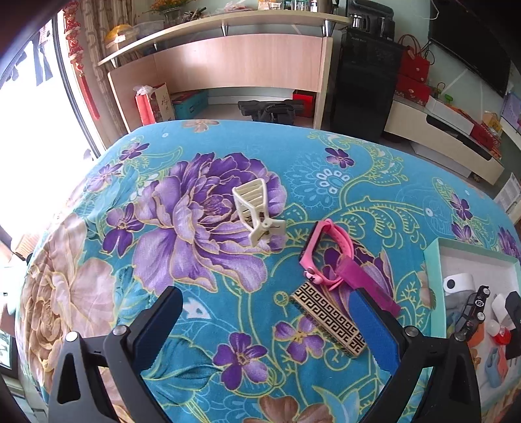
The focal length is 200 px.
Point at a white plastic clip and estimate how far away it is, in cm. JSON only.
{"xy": [250, 197], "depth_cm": 17.0}
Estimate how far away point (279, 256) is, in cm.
18.6
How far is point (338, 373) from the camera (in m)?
0.124
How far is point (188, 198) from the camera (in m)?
0.228
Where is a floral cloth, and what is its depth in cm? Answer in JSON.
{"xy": [150, 221], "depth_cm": 20.8}
